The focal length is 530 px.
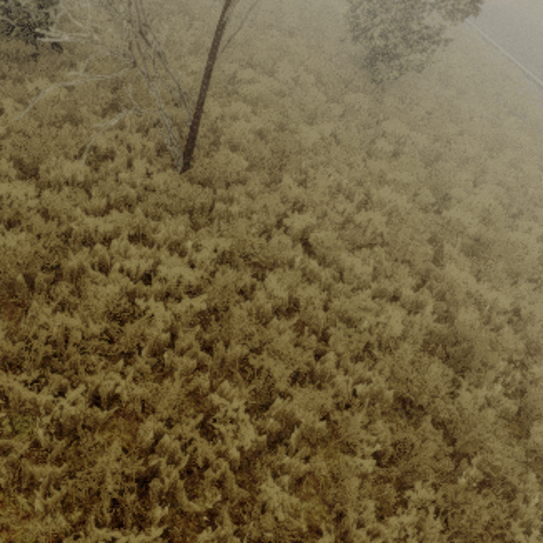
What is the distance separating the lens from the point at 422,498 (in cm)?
636

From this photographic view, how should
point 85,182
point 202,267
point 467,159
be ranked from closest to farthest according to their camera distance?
point 202,267 → point 85,182 → point 467,159

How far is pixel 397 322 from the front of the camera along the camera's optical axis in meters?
7.86

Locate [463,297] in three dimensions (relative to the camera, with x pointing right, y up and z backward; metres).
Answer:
(2.97, -0.34, -8.47)

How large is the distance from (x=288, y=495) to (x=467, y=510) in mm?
1784

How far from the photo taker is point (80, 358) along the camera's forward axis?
603 cm

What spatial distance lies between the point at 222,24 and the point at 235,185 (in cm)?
277

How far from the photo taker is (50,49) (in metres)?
10.2

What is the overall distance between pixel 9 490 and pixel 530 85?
2160cm

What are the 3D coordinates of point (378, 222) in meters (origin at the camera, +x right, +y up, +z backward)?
(1.83, 0.89, -9.08)

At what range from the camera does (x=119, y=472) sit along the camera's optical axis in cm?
504

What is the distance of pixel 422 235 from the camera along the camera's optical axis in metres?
9.47

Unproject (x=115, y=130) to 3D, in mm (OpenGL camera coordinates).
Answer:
(-2717, 2478, -8973)

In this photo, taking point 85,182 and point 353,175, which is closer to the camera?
point 85,182

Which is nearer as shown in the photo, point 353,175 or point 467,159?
point 353,175

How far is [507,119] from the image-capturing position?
15.7m

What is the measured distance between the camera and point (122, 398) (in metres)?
5.95

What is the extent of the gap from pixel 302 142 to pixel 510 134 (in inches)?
277

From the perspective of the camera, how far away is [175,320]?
6.89 metres

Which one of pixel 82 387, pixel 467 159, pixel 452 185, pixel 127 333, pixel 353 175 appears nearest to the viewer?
pixel 82 387

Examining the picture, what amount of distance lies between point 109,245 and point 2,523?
366 centimetres

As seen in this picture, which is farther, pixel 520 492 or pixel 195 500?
pixel 520 492

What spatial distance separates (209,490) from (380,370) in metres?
2.63
